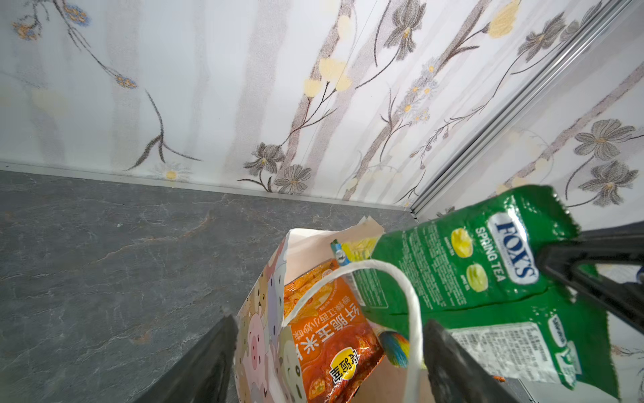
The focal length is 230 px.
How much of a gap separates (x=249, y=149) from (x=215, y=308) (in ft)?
1.043

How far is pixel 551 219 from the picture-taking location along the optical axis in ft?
0.397

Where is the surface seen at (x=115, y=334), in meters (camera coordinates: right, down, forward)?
(-0.280, 0.165, 0.292)

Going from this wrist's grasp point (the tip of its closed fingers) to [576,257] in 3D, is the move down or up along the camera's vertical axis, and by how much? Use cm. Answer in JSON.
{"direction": "up", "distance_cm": 2.2}

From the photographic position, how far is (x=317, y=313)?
0.249 meters

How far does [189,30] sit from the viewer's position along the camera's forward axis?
0.346 metres

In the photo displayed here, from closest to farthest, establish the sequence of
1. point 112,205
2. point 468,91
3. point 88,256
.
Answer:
point 88,256 → point 112,205 → point 468,91

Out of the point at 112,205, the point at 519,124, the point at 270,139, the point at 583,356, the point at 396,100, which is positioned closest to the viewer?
the point at 583,356

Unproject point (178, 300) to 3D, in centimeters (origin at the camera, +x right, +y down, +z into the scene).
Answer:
(-23.5, 14.7, 34.9)

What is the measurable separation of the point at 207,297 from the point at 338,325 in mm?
251

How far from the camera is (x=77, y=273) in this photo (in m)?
0.313

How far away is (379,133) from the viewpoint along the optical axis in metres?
0.641

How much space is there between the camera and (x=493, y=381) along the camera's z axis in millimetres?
63

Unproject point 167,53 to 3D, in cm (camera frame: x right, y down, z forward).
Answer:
(-25.6, -21.6, 35.5)

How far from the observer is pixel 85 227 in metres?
0.351

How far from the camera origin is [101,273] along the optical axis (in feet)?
1.067

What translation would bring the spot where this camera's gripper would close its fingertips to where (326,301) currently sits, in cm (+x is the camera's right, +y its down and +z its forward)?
(-0.3, 5.8, 16.3)

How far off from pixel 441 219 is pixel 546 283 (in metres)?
0.062

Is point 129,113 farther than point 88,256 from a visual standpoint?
Yes

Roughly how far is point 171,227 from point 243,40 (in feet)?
1.103

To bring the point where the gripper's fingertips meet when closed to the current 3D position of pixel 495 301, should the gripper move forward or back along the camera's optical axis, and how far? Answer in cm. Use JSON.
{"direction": "forward", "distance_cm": 4.3}

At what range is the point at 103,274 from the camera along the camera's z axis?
12.81 inches

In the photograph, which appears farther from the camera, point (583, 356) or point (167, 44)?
point (167, 44)

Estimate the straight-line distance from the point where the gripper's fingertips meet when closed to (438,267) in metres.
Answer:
0.094

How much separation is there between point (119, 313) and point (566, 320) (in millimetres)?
466

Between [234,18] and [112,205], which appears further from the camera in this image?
[112,205]

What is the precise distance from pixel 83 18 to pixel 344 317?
0.492 meters
